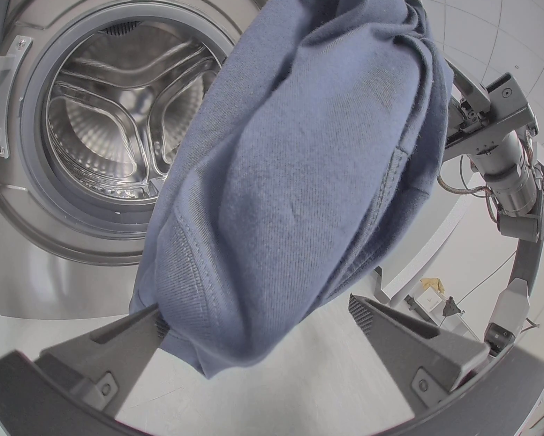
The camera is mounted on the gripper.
Going straight from the drum near (x=107, y=115) to the surface at (x=122, y=164) covers 5.6 inches.
Going straight from the surface at (x=193, y=103) to the surface at (x=168, y=88) covers 3.5 inches.
Going straight from the surface at (x=151, y=147) to the surface at (x=415, y=307) covers 116.6 inches.
Going straight from the surface at (x=148, y=166) to the surface at (x=109, y=90) covers 9.4 inches.
Between the surface at (x=193, y=103) and the drum near (x=107, y=115), the one closer to the camera is the drum near (x=107, y=115).
